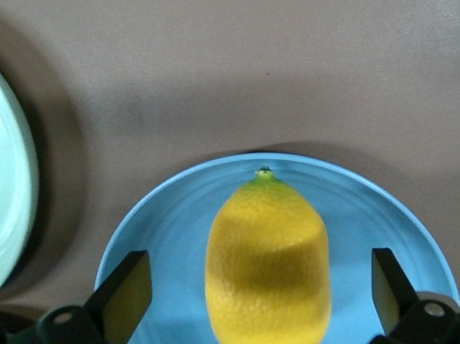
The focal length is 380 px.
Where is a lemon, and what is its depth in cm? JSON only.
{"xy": [268, 295], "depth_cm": 15.1}
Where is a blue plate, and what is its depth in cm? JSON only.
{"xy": [169, 223], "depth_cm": 20.1}
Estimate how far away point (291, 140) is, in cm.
20.5
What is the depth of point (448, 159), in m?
0.200
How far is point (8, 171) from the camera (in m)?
0.209
